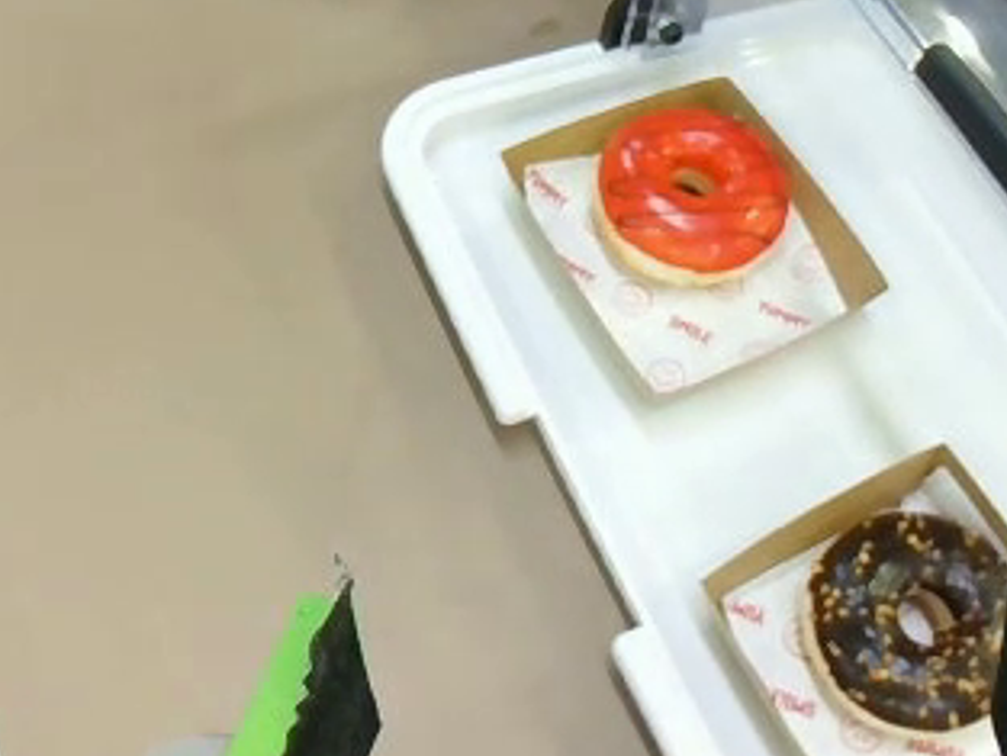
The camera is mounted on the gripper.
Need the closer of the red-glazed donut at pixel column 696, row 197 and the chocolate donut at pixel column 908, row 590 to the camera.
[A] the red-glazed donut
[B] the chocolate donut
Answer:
B
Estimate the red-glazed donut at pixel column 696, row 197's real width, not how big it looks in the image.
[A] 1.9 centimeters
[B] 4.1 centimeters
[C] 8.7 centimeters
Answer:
C
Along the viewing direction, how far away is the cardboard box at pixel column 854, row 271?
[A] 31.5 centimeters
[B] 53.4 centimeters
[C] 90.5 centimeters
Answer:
B
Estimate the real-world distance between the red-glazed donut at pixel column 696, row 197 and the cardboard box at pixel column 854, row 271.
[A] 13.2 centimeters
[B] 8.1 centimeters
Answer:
B
